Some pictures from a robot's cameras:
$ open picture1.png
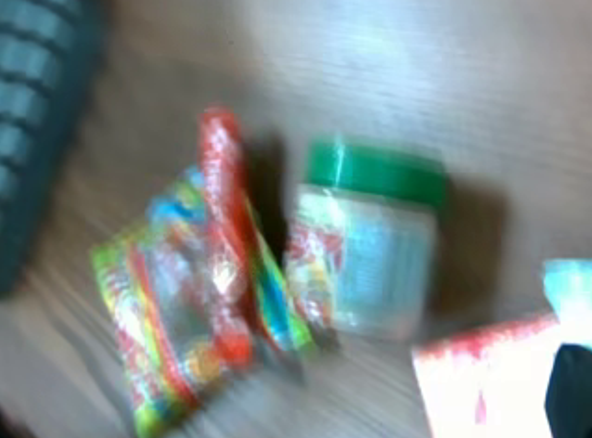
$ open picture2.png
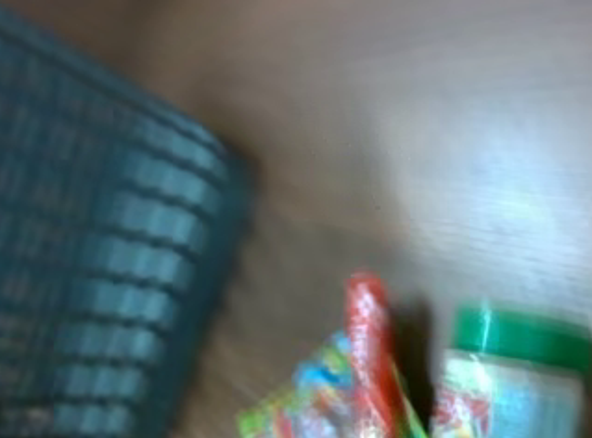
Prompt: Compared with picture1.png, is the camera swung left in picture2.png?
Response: Yes.

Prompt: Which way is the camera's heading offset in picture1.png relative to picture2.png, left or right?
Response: Right.

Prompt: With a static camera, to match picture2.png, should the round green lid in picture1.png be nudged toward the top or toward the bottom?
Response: Toward the bottom.

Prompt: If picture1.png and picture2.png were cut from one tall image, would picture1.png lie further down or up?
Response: Down.

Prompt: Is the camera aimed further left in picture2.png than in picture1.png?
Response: Yes.

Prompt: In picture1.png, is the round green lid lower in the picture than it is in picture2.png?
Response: No.

